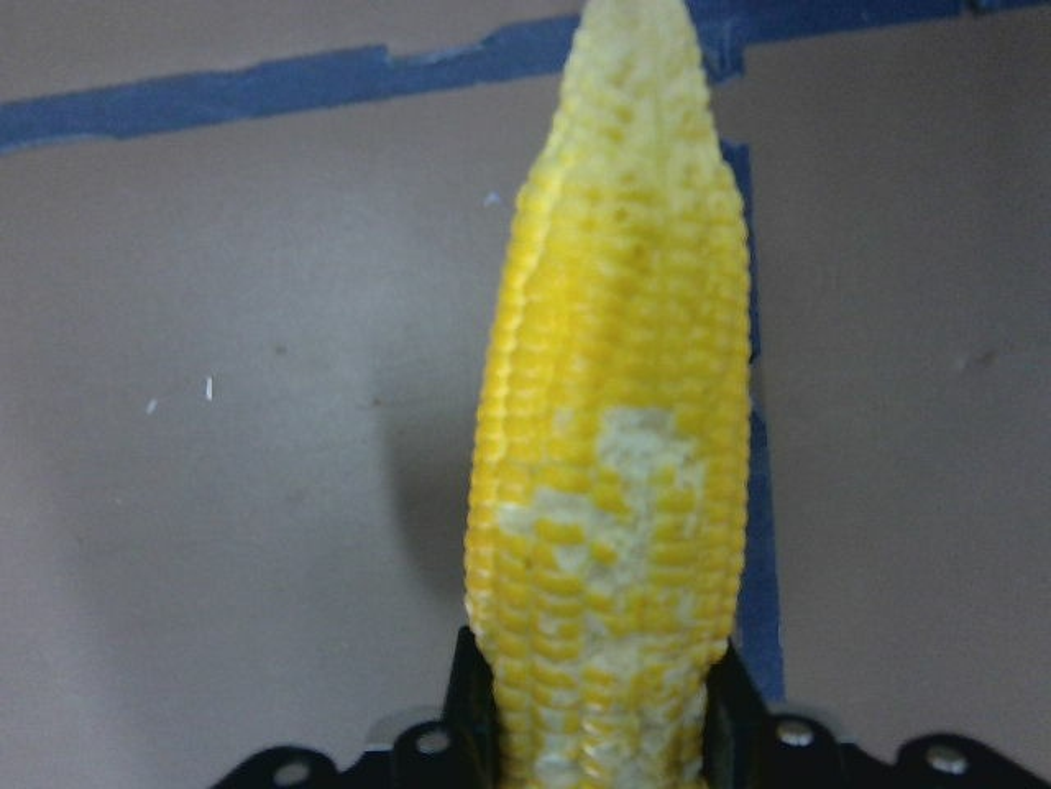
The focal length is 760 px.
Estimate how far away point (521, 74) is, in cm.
15.7
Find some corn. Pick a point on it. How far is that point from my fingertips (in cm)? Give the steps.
Where the fingertips would meet: at (589, 670), depth ~ 16.0 cm
Corn: at (608, 516), depth ~ 11.7 cm
Ahead = object depth - fingertip depth = 11.7 - 16.0 = -4.3 cm
Right of the fingertips ~ 0.0 cm
Down from the fingertips ~ -3.9 cm
Total distance = sqrt(ahead**2 + right**2 + down**2) = sqrt((-4.3)**2 + 0.0**2 + (-3.9)**2) = 5.8 cm
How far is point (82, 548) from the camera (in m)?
0.182
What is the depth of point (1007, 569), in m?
0.184
